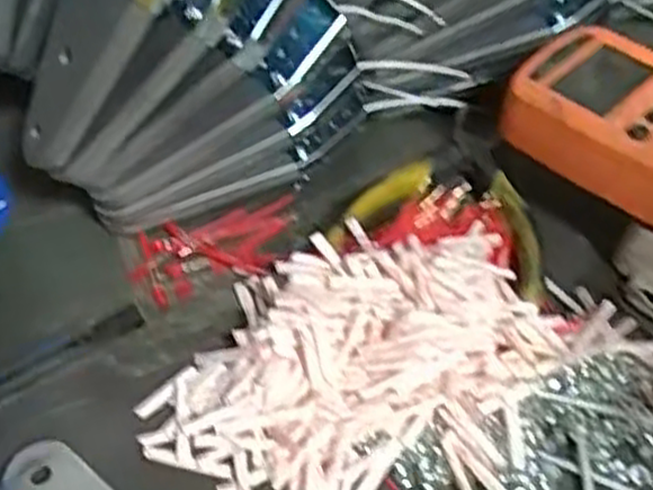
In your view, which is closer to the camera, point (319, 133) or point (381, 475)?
point (381, 475)

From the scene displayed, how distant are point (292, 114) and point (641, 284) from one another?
0.174 meters

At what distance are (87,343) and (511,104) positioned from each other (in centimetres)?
21.9

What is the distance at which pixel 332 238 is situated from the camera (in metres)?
0.371

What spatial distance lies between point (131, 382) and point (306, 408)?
7.6cm

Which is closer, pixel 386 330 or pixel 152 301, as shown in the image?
pixel 386 330

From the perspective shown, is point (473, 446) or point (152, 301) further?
point (152, 301)

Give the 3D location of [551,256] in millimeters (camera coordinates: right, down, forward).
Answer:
(103, 5, 386)

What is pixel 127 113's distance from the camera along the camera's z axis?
327 mm

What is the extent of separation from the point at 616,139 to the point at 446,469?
0.502 ft

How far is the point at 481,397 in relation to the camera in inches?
13.00

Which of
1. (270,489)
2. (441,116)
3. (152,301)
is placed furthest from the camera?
(441,116)

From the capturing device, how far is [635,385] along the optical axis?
35.0 centimetres

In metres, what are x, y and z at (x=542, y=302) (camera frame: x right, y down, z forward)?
(0.092, 0.025, 0.361)

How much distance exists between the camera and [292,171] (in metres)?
0.399

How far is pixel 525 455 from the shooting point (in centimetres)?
32.9

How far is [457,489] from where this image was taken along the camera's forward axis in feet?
1.053

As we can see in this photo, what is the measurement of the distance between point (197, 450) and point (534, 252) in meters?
0.169

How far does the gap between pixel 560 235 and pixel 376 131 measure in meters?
0.105

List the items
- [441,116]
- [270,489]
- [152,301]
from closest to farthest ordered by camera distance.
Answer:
[270,489] → [152,301] → [441,116]

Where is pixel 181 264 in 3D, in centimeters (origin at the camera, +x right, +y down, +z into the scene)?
(-6.9, 0.9, 38.3)

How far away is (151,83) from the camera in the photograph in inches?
12.57

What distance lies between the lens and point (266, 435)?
321mm
